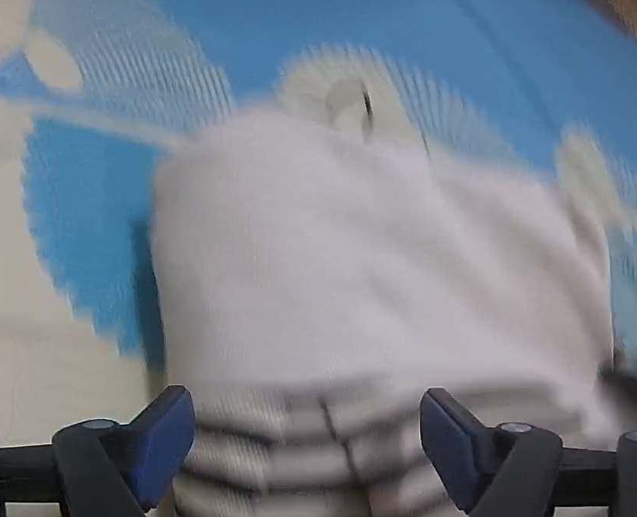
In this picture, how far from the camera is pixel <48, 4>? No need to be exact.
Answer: roughly 32 cm
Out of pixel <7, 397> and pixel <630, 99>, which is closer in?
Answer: pixel <7, 397>
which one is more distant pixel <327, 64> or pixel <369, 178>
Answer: pixel <327, 64>
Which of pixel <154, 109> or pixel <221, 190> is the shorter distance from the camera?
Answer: pixel <221, 190>
